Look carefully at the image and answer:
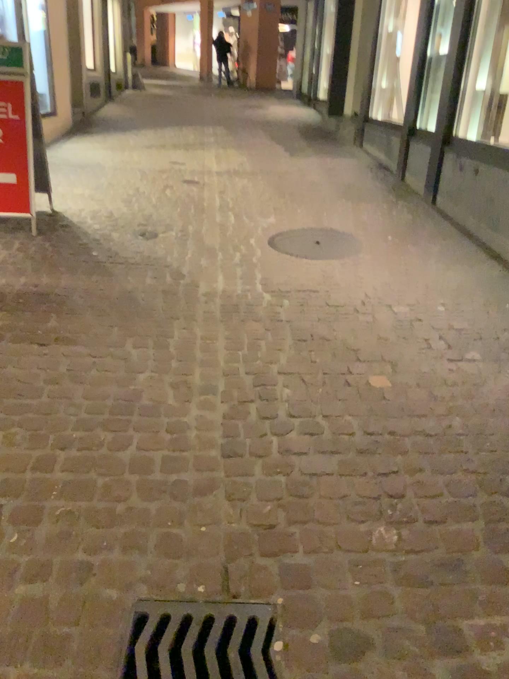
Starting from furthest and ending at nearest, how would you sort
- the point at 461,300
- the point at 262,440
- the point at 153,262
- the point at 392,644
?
1. the point at 153,262
2. the point at 461,300
3. the point at 262,440
4. the point at 392,644

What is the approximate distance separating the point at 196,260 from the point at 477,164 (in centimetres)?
238

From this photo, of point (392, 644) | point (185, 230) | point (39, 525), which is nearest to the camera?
point (392, 644)

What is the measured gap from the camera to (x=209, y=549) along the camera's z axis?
1.61 m

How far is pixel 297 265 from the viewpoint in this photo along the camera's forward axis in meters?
3.67

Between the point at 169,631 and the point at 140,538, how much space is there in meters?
0.28

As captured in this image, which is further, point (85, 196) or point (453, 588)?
point (85, 196)

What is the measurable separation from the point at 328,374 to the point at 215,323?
710mm

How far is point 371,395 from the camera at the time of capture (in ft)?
7.56

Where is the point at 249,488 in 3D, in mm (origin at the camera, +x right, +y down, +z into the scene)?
(-14, 508, 1833)

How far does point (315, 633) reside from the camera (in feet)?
4.50

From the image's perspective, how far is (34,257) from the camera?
3.52 meters

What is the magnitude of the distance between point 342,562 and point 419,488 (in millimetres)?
409

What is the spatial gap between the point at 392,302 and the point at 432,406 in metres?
1.03

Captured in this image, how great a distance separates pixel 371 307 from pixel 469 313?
53cm

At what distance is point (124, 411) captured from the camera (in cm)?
215

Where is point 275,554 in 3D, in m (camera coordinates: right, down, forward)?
(0.06, 0.63, 1.60)

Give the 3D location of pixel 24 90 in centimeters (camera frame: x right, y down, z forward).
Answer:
(-149, -157, 364)

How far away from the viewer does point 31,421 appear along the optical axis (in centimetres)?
204

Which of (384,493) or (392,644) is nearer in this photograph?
(392,644)

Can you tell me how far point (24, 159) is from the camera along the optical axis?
3744 mm

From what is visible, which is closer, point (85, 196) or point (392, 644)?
point (392, 644)

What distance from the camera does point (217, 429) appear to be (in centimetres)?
210
